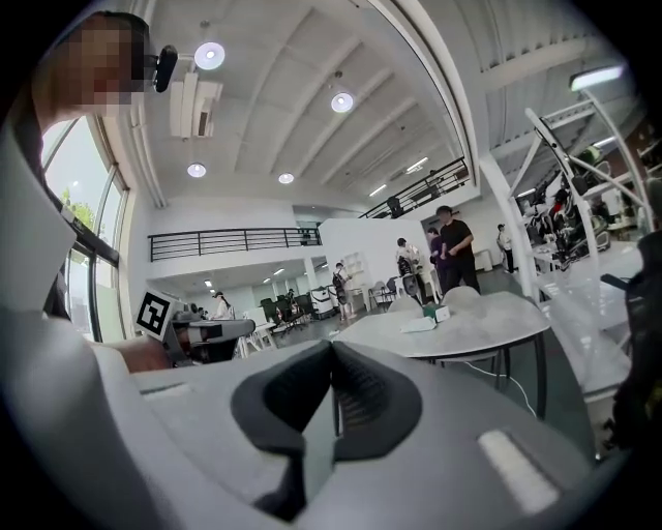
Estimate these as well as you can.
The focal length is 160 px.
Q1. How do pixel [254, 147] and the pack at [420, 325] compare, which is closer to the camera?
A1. The pack at [420, 325]

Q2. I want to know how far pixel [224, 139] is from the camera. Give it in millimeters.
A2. Approx. 3723 mm

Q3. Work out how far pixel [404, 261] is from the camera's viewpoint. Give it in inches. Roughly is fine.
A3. Approx. 131 in

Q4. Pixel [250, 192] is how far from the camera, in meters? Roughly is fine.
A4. Approx. 5.74 m

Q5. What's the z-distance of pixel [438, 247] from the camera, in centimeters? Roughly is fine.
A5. Approx. 297 cm

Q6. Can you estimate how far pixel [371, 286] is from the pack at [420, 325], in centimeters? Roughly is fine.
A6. Approx. 439 cm

